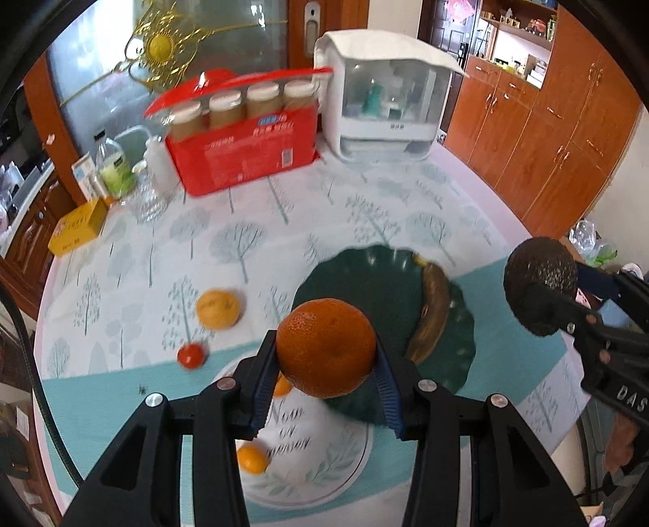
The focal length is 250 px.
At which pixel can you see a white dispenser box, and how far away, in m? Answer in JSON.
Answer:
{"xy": [385, 110], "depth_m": 0.417}

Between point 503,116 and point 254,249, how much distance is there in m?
2.00

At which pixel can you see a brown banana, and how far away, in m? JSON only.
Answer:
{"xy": [432, 312], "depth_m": 0.286}

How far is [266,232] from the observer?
395 mm

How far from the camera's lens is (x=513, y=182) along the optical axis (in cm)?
137.5

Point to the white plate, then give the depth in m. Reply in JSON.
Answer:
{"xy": [325, 462], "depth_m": 0.221}

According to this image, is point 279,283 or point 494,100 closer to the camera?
point 279,283

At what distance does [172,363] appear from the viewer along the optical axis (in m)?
0.27

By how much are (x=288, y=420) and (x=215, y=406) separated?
222 millimetres

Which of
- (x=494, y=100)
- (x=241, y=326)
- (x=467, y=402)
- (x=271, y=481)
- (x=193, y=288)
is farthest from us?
(x=494, y=100)

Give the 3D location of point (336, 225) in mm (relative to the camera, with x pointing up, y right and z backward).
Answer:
(82, 22, -408)

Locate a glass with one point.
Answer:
[150, 195]

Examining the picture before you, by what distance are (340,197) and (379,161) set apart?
0.562 ft

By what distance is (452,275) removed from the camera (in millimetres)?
361

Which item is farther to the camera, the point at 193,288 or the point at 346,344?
the point at 193,288

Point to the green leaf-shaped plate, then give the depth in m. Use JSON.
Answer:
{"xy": [365, 280], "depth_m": 0.338}

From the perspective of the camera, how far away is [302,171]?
49.1 centimetres

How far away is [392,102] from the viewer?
1.335ft

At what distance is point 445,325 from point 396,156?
1.381 ft

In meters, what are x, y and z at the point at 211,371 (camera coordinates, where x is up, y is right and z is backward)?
(-0.120, -0.139, -0.273)

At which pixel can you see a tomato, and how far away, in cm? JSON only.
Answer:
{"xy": [191, 356], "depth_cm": 25.8}

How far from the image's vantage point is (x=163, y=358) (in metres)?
0.28

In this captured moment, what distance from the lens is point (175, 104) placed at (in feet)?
0.91
